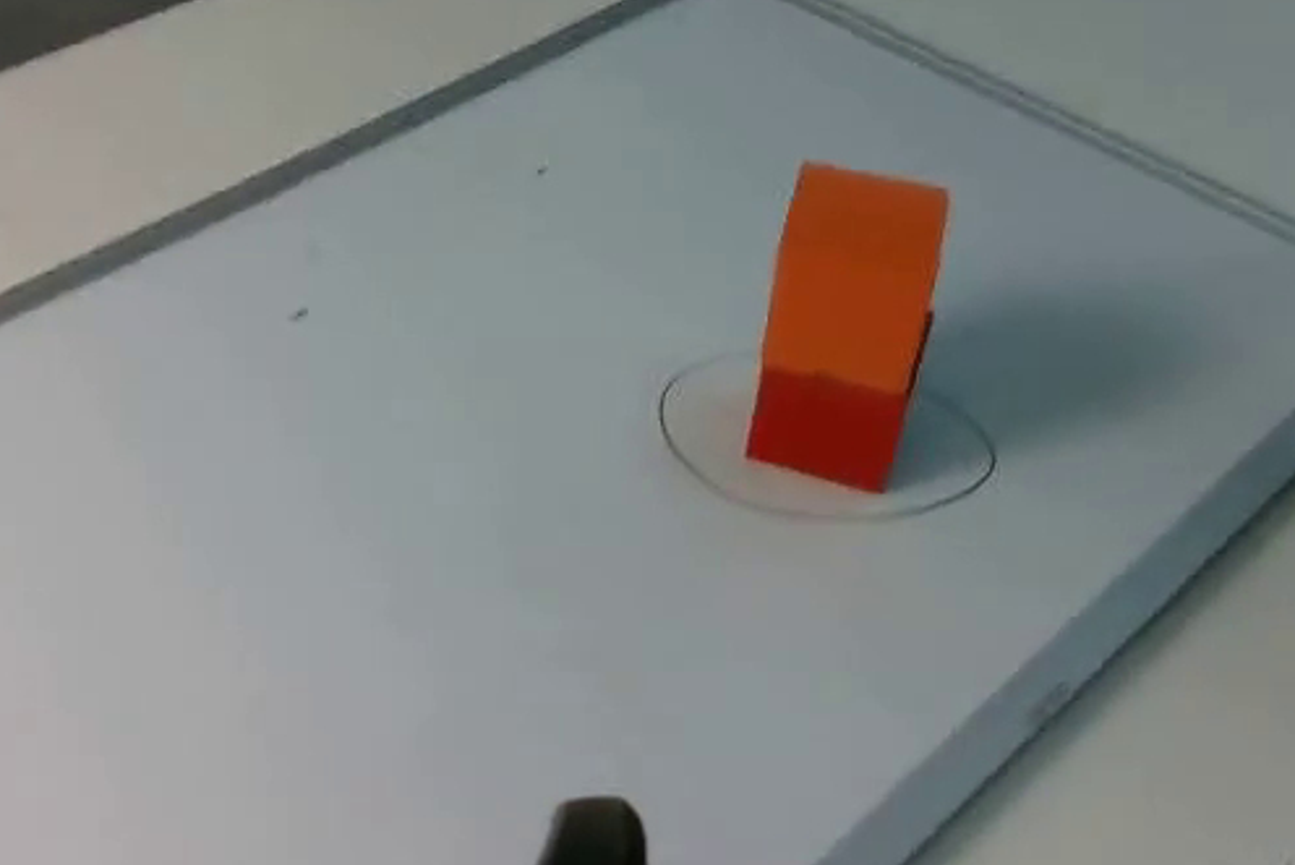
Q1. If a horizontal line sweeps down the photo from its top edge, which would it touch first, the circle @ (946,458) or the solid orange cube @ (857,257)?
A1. The solid orange cube.

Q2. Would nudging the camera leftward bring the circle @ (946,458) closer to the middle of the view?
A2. No.

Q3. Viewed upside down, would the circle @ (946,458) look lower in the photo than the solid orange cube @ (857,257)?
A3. No.

